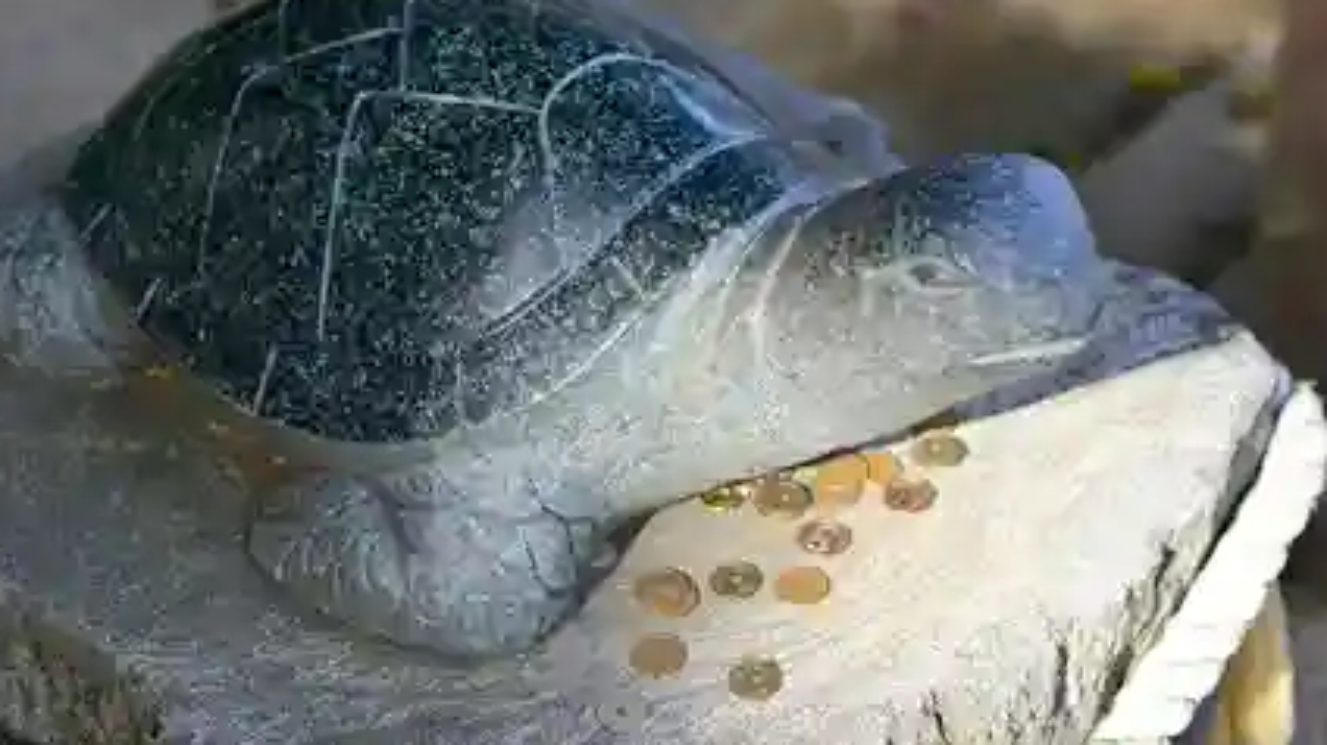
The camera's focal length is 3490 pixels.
<question>What is the distance between the camera and the surface at (852, 251)?</question>
<answer>1.163 m</answer>
<question>i need the depth for the turtle shell</question>
<answer>1.207 m</answer>
<question>how far is the stone turtle statue @ (514, 283) from the turtle shell @ (411, 198) in real life</question>
<answer>0.048 m</answer>
<question>Give me the depth of the stone turtle statue.</question>
<answer>1.196 m</answer>
<question>What's the distance from my viewpoint to the surface at (411, 323)?</question>
<answer>1.203 m</answer>
<question>Range to the surface at (643, 292)?</question>
<answer>1.191 m</answer>
<question>How far away from the viewer does the surface at (1125, 424) sit?</question>
<answer>1.286 m</answer>
